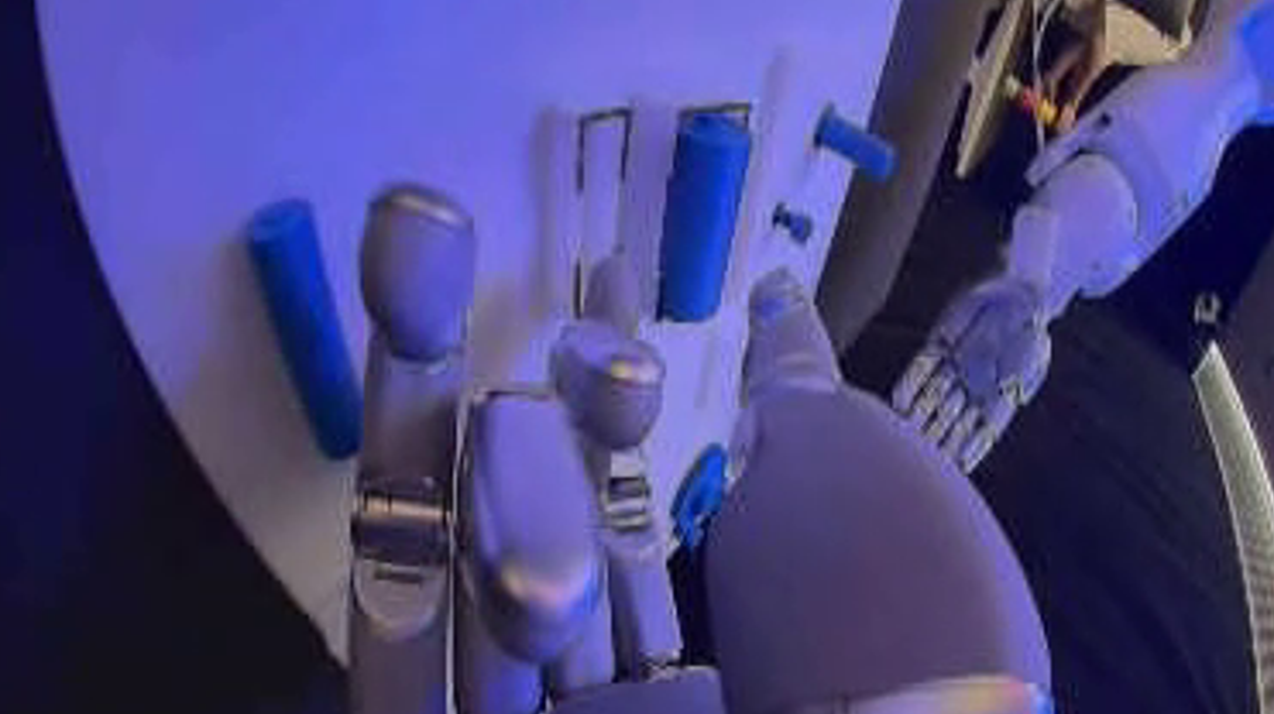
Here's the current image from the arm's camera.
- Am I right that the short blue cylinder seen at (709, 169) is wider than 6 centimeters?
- nope
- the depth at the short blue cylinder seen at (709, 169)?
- ~5.7 inches
